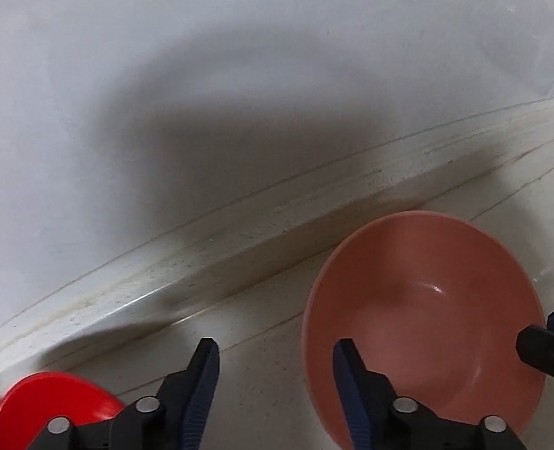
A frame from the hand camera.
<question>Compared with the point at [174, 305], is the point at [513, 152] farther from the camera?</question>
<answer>yes</answer>
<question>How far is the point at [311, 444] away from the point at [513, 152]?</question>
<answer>about 11.1 in</answer>
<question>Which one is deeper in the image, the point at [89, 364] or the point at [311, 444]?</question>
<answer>the point at [89, 364]</answer>
